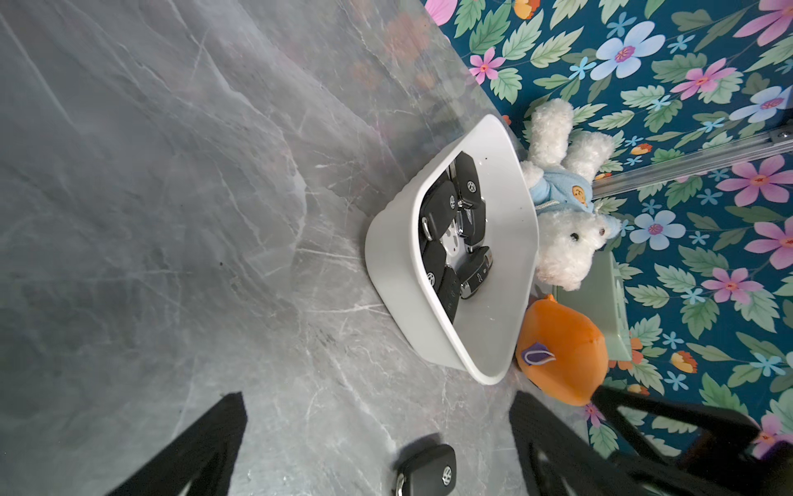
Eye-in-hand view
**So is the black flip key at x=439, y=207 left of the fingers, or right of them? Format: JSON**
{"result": "right"}

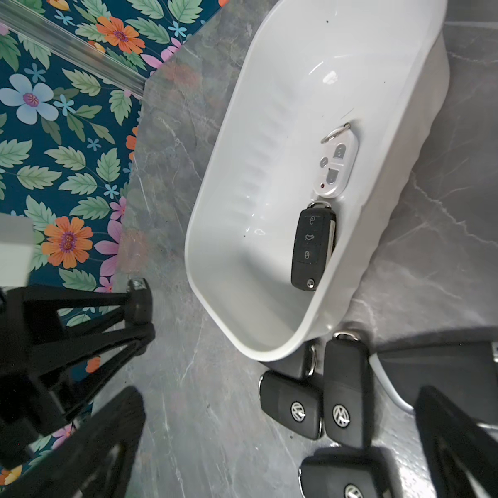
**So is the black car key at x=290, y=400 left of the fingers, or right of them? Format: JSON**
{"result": "right"}

